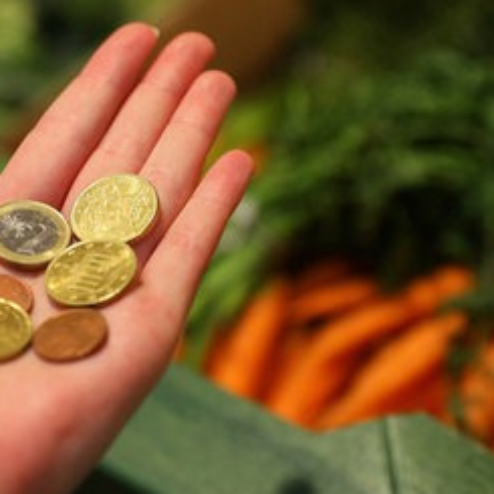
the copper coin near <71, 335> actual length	1.8 cm
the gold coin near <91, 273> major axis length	2.4 cm
